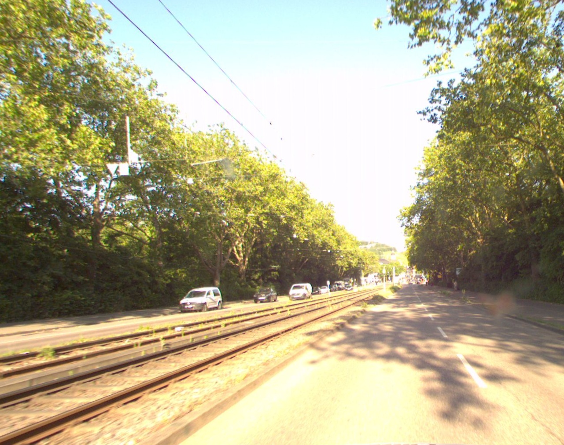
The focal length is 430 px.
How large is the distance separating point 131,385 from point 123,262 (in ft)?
102

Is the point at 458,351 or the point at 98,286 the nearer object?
the point at 458,351

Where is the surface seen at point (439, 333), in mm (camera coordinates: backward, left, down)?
(-12269, -4855, 3352)

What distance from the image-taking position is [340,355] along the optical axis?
9050mm

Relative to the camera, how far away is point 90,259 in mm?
31246

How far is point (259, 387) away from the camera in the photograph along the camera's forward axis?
21.3 feet

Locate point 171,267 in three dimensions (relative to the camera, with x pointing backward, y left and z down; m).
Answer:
(-49.60, 10.85, 4.92)

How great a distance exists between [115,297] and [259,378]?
96.0ft

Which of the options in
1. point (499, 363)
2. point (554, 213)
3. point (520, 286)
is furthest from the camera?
point (520, 286)

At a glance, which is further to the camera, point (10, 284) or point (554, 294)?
point (10, 284)

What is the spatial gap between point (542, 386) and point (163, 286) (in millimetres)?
40403

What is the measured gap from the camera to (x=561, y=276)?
21.4 m

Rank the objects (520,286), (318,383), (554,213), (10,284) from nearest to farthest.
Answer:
(318,383)
(554,213)
(10,284)
(520,286)

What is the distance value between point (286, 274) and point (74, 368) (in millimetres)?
65257

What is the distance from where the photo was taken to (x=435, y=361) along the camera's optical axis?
768cm

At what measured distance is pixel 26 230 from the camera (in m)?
29.7

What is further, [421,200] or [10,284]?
[421,200]

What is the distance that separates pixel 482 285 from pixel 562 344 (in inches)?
1583

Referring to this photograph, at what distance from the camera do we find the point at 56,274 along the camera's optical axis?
91.8 ft

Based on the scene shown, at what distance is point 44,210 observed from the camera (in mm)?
29521

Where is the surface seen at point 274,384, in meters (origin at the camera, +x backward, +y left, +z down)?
(-6.73, 0.09, 2.51)

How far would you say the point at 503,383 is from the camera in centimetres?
569

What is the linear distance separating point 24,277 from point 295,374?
23.7m
